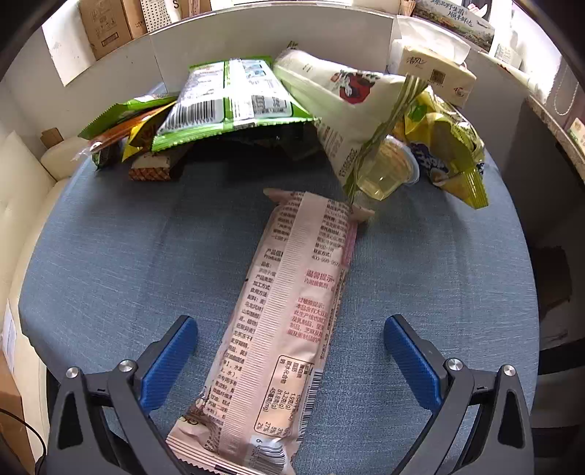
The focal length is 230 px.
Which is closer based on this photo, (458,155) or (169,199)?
(458,155)

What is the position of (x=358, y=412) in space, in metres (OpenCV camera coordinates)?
(0.037, 0.085, 0.093)

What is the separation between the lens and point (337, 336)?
113 millimetres

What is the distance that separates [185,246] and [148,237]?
36mm

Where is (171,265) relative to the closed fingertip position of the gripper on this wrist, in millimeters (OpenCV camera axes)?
(-77, -28, 3)

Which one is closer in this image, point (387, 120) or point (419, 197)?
point (387, 120)

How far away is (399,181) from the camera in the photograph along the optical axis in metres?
0.132

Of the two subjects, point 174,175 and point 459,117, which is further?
point 174,175

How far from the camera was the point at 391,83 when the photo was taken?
0.076 metres

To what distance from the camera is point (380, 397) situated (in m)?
0.096

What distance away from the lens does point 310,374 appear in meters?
0.096

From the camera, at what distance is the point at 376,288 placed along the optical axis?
0.123 m

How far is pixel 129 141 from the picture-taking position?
111 millimetres

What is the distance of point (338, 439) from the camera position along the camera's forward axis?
3.42 inches

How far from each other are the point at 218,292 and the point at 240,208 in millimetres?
59

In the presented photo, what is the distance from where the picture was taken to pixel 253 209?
148 mm

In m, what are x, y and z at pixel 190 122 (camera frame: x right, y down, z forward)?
(-0.047, -0.063, 0.088)

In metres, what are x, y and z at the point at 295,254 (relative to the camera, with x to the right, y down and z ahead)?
(0.003, 0.001, 0.106)

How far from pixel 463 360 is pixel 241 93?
20.2cm

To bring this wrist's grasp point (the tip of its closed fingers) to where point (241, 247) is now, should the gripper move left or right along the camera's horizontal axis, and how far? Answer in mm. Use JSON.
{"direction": "left", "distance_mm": 29}

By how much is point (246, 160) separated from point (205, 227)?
0.219 ft

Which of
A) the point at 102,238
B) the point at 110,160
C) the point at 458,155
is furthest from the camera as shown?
the point at 110,160

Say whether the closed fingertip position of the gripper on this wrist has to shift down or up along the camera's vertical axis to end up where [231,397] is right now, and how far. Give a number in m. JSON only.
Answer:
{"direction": "down", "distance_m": 0.025}

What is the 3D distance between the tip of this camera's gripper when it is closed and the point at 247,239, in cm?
5.3

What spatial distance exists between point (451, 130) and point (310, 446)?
0.186 m

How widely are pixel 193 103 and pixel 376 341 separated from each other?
0.520 ft

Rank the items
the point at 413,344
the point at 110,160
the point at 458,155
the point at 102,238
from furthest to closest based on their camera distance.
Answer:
the point at 110,160, the point at 102,238, the point at 458,155, the point at 413,344
